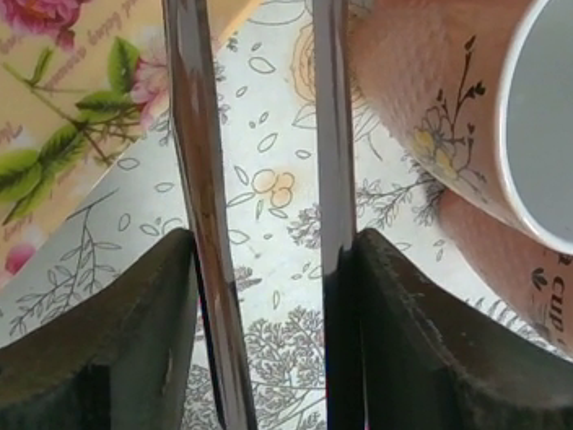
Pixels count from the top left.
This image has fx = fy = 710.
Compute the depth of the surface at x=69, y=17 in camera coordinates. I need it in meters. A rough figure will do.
0.21m or so.

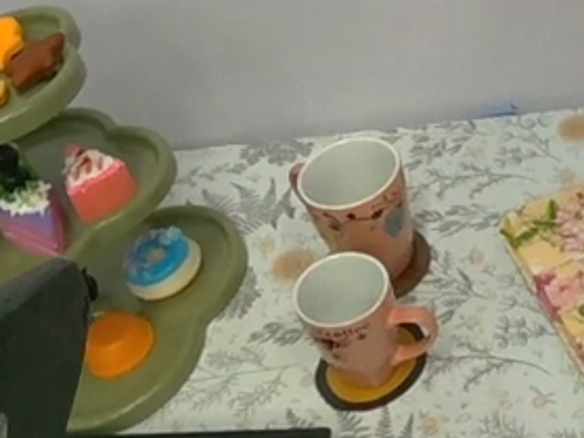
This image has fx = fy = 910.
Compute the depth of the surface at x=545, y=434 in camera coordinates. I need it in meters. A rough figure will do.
0.61m or so.

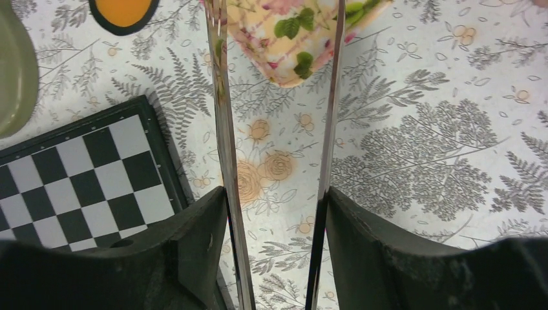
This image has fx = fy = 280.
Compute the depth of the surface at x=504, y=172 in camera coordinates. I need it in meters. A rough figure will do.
0.23m or so.

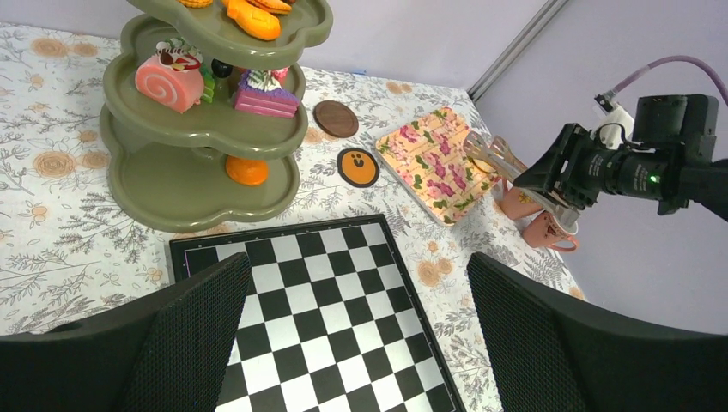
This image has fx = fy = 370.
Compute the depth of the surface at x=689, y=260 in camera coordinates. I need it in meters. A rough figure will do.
0.68m or so.

